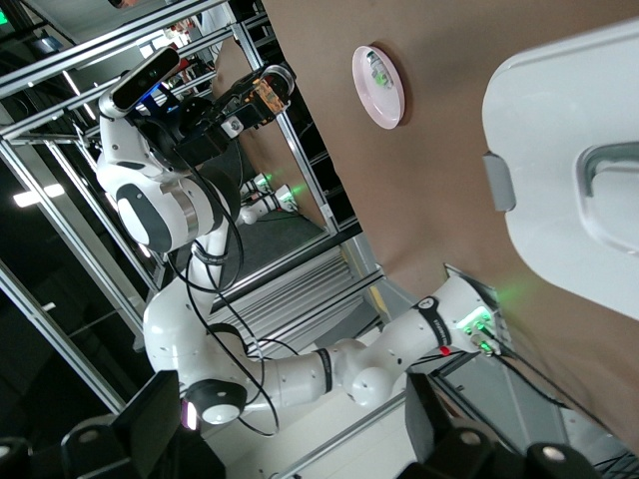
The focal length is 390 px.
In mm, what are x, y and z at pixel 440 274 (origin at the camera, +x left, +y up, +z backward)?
(-332, -95, -1080)

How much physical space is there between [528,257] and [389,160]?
2.064 feet

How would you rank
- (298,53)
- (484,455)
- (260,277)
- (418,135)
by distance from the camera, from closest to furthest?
(484,455), (418,135), (298,53), (260,277)

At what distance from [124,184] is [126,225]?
0.202 feet

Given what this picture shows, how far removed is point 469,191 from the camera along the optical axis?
29.39 inches

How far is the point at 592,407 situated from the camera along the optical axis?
0.739 meters

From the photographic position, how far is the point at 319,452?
1797mm

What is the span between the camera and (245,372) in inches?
28.37

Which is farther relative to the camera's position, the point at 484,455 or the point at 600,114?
the point at 600,114

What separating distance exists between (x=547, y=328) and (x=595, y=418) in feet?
0.662

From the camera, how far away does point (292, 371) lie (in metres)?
0.846

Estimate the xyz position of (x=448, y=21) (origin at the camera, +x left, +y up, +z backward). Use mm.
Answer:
(-188, 327, -570)

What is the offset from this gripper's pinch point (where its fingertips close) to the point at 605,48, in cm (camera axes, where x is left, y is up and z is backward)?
(-19.5, 18.5, -8.6)

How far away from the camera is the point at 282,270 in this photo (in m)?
2.224

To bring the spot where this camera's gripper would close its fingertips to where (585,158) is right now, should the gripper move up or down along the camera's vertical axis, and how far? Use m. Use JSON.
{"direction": "up", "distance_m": 0.125}

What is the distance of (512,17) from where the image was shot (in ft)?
1.548

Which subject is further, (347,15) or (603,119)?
(347,15)

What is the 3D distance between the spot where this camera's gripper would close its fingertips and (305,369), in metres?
0.729

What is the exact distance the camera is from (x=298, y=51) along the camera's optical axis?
119.9 cm

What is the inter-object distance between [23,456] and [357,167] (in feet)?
3.943

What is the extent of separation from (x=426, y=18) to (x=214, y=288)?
21.45 inches

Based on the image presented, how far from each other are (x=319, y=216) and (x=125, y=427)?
2.201 meters

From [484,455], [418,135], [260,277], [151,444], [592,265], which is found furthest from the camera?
[260,277]

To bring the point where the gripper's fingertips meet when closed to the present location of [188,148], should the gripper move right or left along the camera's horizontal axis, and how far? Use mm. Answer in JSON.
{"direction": "left", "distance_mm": 147}

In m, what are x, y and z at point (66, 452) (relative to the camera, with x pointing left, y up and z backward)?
(0.066, -0.055, -0.099)

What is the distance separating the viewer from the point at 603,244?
324 mm

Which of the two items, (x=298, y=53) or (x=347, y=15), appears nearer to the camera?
(x=347, y=15)
